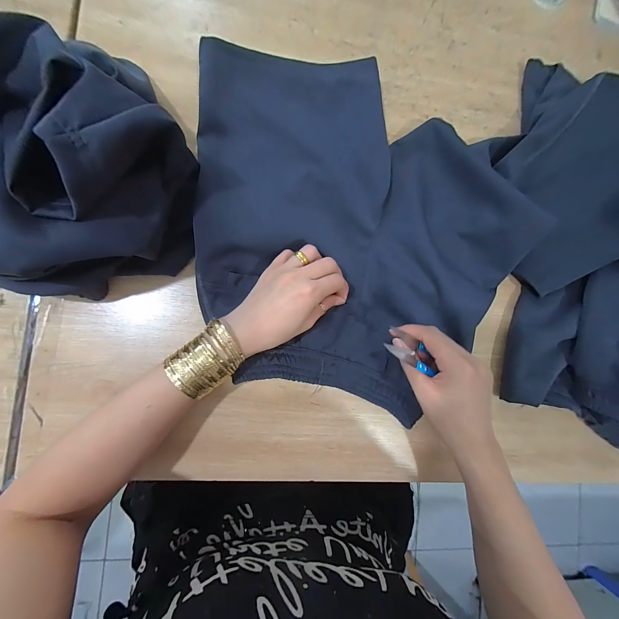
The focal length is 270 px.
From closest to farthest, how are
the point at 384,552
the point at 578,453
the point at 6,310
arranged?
the point at 6,310
the point at 384,552
the point at 578,453

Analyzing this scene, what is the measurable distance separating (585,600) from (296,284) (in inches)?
68.05

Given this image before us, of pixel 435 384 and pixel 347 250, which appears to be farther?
pixel 347 250

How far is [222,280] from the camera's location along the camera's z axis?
11.81 inches

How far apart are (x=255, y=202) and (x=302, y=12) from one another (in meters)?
0.260

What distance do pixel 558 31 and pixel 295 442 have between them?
0.672 m

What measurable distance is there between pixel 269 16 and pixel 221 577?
55.7cm

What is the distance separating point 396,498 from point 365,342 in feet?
0.835

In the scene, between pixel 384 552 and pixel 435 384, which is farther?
pixel 384 552

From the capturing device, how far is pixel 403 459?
1.089 ft

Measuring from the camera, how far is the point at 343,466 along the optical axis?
321 mm

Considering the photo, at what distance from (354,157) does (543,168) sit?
9.26 inches

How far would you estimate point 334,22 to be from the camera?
343 mm

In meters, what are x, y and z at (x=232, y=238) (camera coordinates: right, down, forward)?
(-0.083, -0.077, 0.294)

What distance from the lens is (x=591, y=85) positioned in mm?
343

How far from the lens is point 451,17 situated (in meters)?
0.368

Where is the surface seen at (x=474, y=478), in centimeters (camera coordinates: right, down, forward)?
(14.5, 14.9, 23.8)

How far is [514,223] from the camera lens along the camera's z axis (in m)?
0.314

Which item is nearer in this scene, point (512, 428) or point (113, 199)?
point (113, 199)

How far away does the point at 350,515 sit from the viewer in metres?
0.321

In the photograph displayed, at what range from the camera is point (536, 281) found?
0.338 m

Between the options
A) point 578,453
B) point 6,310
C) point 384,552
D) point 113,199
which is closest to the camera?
point 113,199

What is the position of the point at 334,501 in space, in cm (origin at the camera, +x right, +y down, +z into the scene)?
(3.0, 22.9, 32.3)
